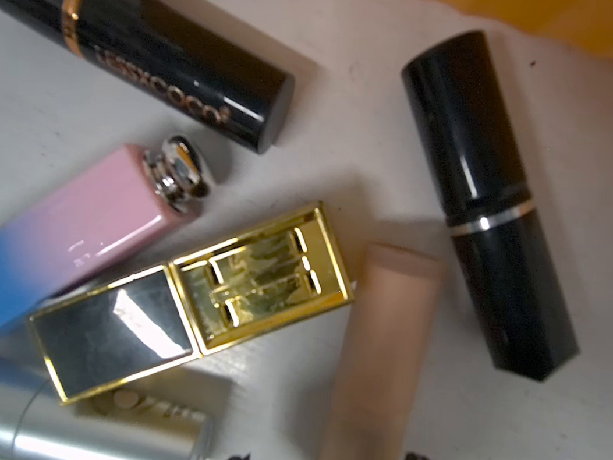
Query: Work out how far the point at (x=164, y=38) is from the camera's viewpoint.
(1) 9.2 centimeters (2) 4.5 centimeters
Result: 1
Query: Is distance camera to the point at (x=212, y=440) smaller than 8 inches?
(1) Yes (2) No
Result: 1
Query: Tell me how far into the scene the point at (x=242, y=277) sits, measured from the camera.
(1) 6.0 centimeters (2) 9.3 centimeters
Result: 2
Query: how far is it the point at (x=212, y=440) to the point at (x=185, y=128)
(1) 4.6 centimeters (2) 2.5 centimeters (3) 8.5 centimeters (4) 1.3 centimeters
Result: 3
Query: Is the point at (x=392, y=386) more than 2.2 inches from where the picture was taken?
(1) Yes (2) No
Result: 1
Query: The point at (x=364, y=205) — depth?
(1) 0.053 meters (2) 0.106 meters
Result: 2
